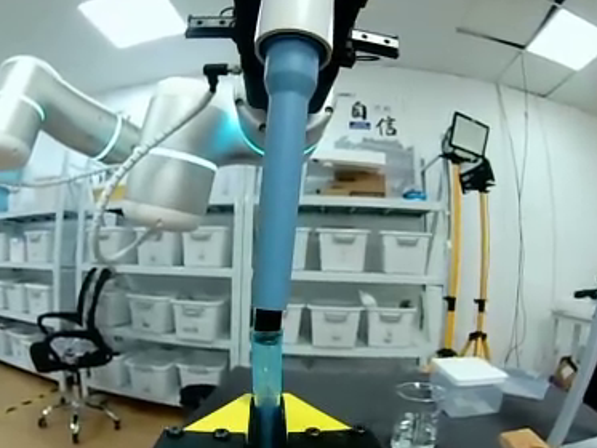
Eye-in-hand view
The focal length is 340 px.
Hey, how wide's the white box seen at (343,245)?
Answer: 9.8 in
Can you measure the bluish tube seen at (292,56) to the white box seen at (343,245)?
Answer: 69.1 in
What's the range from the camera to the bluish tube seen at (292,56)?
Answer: 3.9 in
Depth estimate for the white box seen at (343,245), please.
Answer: 71.1 in
